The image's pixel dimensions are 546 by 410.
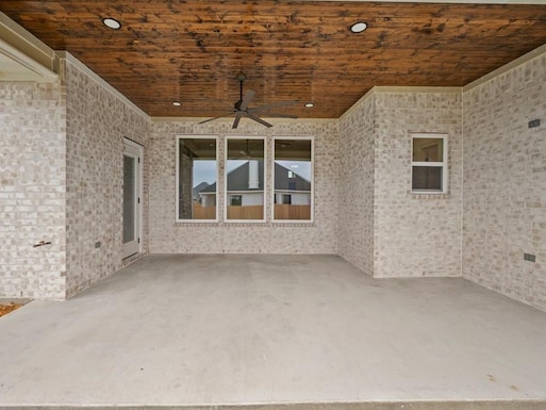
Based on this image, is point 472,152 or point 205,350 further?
point 472,152

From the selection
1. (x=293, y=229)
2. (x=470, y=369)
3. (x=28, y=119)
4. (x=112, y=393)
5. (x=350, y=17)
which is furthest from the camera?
(x=293, y=229)

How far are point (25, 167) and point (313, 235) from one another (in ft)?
18.2

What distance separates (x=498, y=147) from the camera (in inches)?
167

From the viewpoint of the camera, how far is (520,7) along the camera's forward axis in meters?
2.78

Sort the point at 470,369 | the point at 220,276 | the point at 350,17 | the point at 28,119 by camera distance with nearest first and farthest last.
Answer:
the point at 470,369
the point at 350,17
the point at 28,119
the point at 220,276

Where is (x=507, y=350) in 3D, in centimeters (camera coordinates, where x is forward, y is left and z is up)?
(257, -209, -131)

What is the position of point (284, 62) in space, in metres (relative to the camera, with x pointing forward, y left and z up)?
(3.73, -0.15, 2.02)

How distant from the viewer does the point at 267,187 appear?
6599mm

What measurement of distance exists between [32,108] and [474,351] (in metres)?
5.73

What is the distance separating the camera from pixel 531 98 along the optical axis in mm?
3755

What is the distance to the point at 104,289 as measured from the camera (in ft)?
12.7

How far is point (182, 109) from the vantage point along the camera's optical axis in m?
5.70

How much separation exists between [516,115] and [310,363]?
439 cm

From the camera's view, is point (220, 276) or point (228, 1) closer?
point (228, 1)

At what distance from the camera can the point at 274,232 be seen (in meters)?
6.55

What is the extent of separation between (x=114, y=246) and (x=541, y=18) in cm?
655

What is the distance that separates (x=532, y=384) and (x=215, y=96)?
5.35m

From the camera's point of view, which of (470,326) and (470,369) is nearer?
(470,369)

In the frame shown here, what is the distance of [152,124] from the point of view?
6.25m

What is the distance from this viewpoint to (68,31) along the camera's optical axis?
2885 mm

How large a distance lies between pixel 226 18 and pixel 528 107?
4120mm

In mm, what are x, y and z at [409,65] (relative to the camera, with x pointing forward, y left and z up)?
(3994, -1977, 2047)
